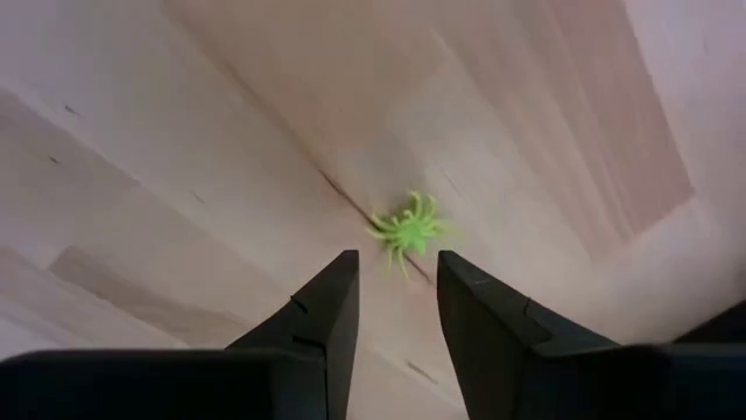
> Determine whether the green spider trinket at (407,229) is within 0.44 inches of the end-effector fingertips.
No.
